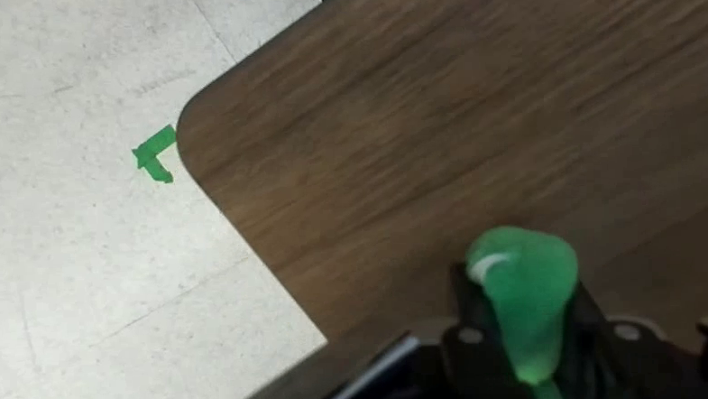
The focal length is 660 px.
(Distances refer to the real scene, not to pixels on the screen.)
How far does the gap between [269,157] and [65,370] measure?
0.99 metres

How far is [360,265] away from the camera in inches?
7.43

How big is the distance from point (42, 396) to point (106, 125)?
46.4 centimetres

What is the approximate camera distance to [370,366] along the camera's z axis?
11.4cm

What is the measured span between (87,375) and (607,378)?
3.461 ft

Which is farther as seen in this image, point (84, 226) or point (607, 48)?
point (84, 226)

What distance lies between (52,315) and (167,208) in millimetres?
260

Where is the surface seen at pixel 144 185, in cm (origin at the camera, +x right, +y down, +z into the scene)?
(-28.0, -1.8, 92.3)

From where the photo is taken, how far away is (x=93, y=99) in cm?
89.5

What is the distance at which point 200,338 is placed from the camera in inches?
39.00

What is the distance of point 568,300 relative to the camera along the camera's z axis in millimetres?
143

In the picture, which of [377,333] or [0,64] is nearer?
[377,333]

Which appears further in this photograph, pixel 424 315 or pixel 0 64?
pixel 0 64

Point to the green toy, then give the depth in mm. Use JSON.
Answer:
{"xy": [528, 295], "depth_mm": 145}

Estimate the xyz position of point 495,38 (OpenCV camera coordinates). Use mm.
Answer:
(35, -40, 163)

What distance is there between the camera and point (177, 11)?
846 millimetres

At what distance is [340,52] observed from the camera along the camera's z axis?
170 millimetres

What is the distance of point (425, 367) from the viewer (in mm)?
118
